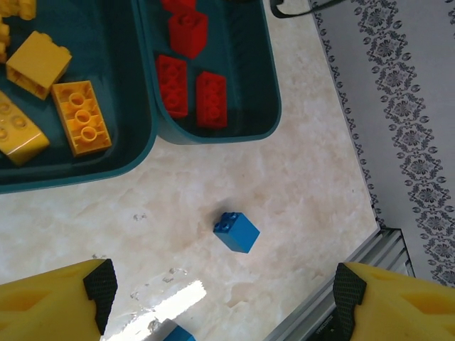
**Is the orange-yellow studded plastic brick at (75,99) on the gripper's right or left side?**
left

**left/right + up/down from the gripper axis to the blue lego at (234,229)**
right 1.2 centimeters; down 12.8 centimeters

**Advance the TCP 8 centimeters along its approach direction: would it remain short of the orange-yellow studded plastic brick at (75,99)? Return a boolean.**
true

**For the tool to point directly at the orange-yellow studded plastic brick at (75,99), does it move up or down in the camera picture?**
up

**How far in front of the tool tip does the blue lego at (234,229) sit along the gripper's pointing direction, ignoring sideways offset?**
roughly 19.2 centimeters

